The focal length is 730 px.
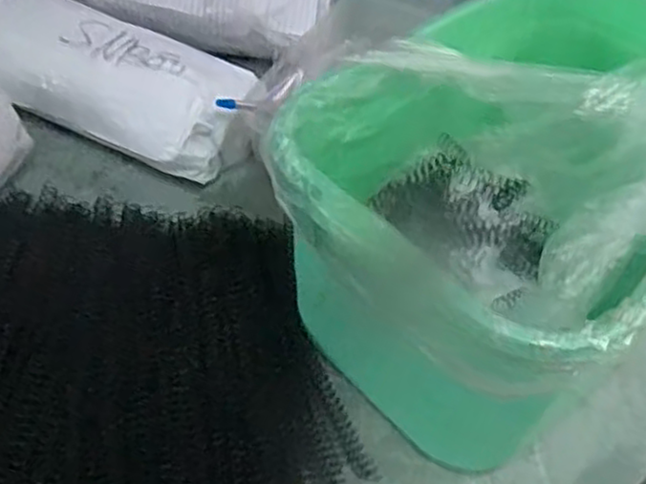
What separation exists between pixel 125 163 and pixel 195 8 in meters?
0.193

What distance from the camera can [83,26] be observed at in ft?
2.248

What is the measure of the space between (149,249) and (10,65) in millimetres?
263

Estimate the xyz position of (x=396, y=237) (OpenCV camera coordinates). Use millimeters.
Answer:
(37, -1, 377)

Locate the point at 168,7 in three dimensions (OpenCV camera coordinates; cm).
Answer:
(-16.4, -24.4, 80.2)

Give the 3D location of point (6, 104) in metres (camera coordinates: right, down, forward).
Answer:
(-0.261, -0.110, 0.611)

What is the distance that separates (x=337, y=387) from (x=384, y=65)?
226 mm

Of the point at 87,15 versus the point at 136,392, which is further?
the point at 87,15

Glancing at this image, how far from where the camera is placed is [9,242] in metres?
0.581

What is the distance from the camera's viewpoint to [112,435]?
0.483 metres

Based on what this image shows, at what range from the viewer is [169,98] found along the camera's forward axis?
634 mm

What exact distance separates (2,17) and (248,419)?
1.521ft

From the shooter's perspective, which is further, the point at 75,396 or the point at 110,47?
the point at 110,47

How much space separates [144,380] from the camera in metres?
0.503

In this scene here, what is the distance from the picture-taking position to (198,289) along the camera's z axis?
1.807 ft

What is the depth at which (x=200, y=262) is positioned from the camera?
565mm

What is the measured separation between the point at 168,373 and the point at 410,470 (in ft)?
0.603

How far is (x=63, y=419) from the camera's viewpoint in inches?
19.32

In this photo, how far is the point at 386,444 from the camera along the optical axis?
50.8cm

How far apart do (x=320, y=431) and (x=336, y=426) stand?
1.3 cm
